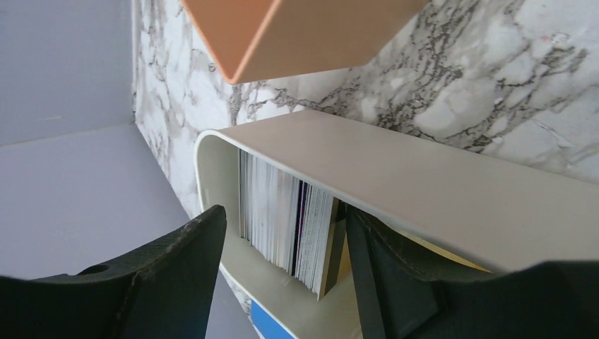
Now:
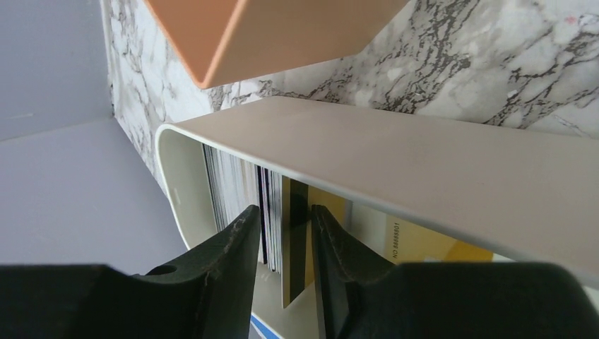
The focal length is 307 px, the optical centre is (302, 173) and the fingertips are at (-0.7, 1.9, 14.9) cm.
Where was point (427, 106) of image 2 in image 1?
[425, 111]
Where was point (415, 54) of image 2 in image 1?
[415, 65]
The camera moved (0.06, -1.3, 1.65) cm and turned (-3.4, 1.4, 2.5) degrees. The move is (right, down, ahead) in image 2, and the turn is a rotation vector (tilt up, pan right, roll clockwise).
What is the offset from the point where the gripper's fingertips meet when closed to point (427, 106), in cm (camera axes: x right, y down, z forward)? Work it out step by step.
Match in image 1: (425, 111)
Lens distortion: small
Without the rotation = (425, 111) rotated by (3.4, -1.4, -2.5) degrees = (415, 87)
Shift in y = 87 - 106 = -19 px
Pixels from centre = 87 - 173 = -86 px
Depth = (focal length · move down - pixels from centre · move ahead) / shift = (307 · (-1.3) - (-86) · 1.65) / (-19) = (-399.1 - (-141.9)) / (-19) = -257.2 / (-19) = 13.5 cm
Right of the camera = (x - centre x) · depth / focal length = (427 - 302) · 13.5 / 307 = 5.5 cm
Down from the camera = (y - centre y) · depth / focal length = (106 - 173) · 13.5 / 307 = -2.9 cm
Offset = (right, down, depth) - fingertips = (5.5, -2.9, 13.5) - (-0.7, 1.9, 14.9) = (6.2, -4.8, -1.4) cm
Would closing now pinch that exact spot? no
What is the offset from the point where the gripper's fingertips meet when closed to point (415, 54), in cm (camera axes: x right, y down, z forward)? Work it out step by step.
Match in image 1: (415, 65)
Lens distortion: small
Without the rotation = (415, 65) rotated by (3.4, -1.4, -2.5) degrees = (404, 40)
Shift in y = 40 - 54 = -14 px
Pixels from centre = 40 - 173 = -133 px
Depth = (focal length · move down - pixels from centre · move ahead) / shift = (307 · (-1.3) - (-133) · 1.65) / (-14) = (-399.1 - (-219.45)) / (-14) = -179.65 / (-14) = 12.8 cm
Right of the camera = (x - centre x) · depth / focal length = (415 - 302) · 12.8 / 307 = 4.7 cm
Down from the camera = (y - centre y) · depth / focal length = (54 - 173) · 12.8 / 307 = -5.0 cm
Offset = (right, down, depth) - fingertips = (4.7, -5.0, 12.8) - (-0.7, 1.9, 14.9) = (5.4, -6.9, -2.1) cm
Would closing now pinch that exact spot? no
